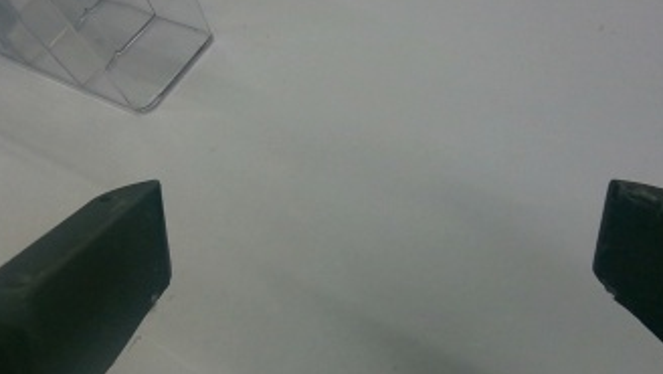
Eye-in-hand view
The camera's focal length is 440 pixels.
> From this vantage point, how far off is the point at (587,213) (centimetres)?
It's 16.2 centimetres away.
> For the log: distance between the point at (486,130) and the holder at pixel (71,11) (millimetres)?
It comes to 169 millimetres.
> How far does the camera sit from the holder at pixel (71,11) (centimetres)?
The camera is 16.0 centimetres from the holder at pixel (71,11).
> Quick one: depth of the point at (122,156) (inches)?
It's 7.8 inches away.
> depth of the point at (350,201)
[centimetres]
Looks like 17.6 centimetres.
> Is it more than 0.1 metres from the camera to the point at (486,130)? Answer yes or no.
Yes.
